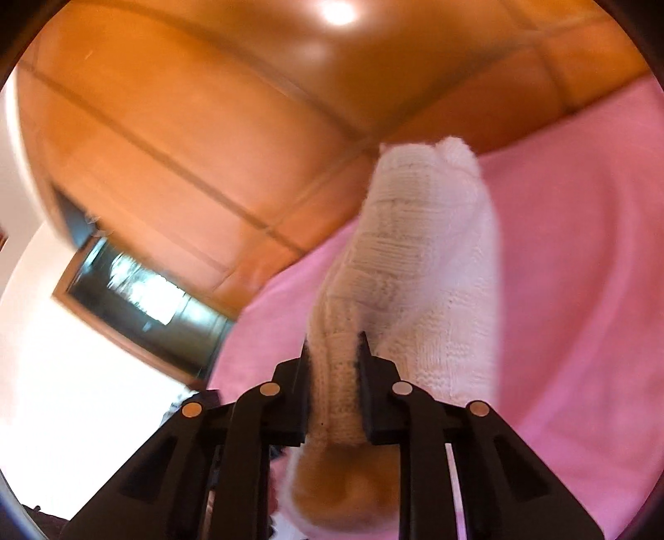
**Looking at this photo, what's the depth of the spot at pixel <496, 363>?**
19.5 centimeters

**please estimate depth for the spot at pixel <406, 79>**
33.7 centimeters

**Give me the direct distance from the spot at pixel <257, 89> to the spot at pixel <273, 173>.**
21.0 centimeters

**How far off is the spot at pixel <273, 173> from whoever took this picture?**
56.5 centimeters

**I'm trying to tell which is farther from the camera, the spot at pixel <257, 89> or the spot at pixel <330, 429>.**
the spot at pixel <257, 89>

**Please tell me the depth of the spot at pixel <253, 275> as seen from the camera.**
86.9 centimeters

